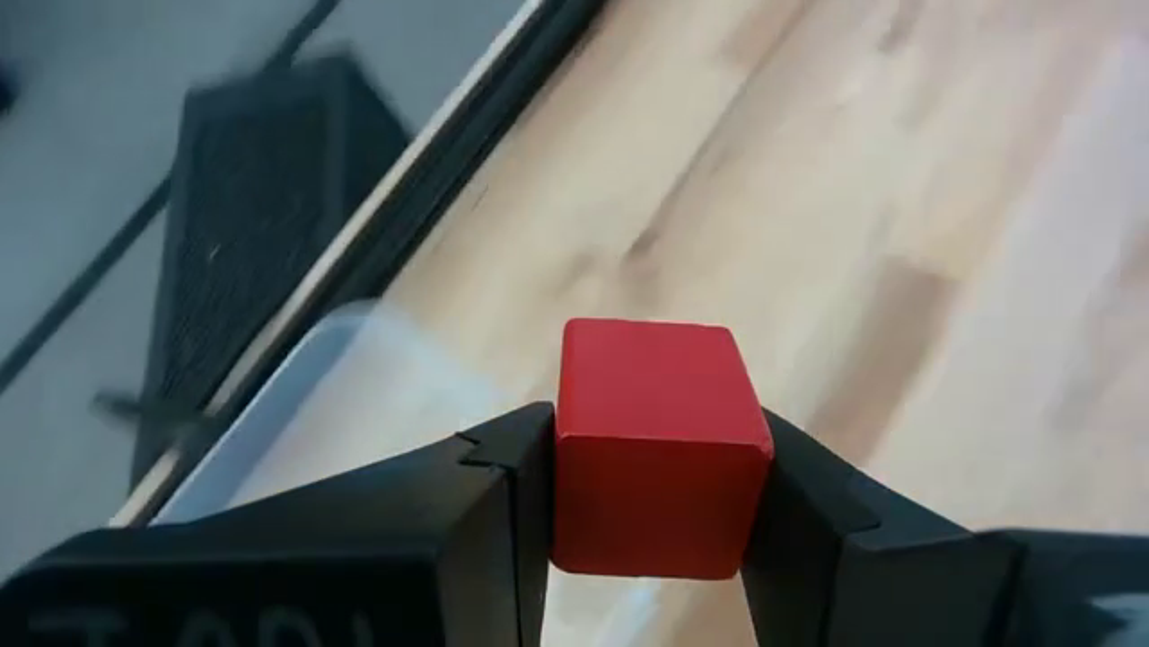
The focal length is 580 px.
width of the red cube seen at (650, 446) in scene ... 3 cm
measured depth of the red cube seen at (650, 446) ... 8 cm
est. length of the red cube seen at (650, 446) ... 4 cm
